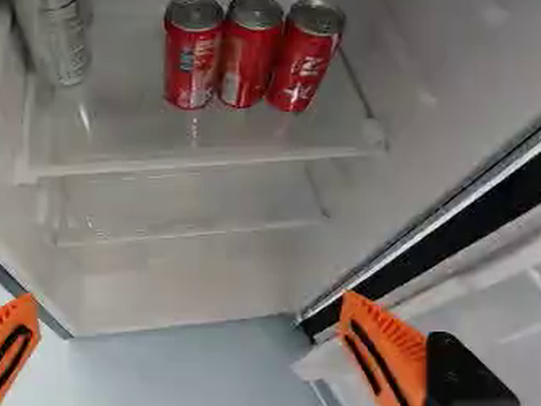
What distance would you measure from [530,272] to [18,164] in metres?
0.421

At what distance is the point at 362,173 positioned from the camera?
514 mm

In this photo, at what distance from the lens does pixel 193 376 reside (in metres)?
0.648

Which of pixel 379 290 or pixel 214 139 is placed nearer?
pixel 214 139

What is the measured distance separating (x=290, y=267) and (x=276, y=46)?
0.449 metres

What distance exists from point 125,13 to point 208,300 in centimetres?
48.7

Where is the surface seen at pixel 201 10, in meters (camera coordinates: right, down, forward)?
(-0.065, -0.180, 0.362)

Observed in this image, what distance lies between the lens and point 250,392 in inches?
26.00

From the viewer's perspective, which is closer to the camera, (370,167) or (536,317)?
(536,317)

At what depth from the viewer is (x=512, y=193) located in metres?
0.346

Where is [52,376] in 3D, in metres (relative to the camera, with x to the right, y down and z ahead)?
(-0.364, 0.294, 0.582)

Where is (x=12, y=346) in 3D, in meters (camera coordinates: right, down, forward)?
(-0.104, 0.059, 0.137)

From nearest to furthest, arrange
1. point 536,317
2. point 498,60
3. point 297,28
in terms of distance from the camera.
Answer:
point 536,317, point 498,60, point 297,28

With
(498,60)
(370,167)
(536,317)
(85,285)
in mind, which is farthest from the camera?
(85,285)

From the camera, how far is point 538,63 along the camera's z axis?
306 mm

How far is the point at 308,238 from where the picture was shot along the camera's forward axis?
669 mm

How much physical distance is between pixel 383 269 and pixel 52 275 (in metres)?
0.416

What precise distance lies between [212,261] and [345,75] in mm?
402

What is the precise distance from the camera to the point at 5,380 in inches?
5.17

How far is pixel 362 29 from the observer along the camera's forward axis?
490 mm

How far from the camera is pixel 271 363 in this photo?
2.280ft

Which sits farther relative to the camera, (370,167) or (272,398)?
(272,398)

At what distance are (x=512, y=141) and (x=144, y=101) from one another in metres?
0.345
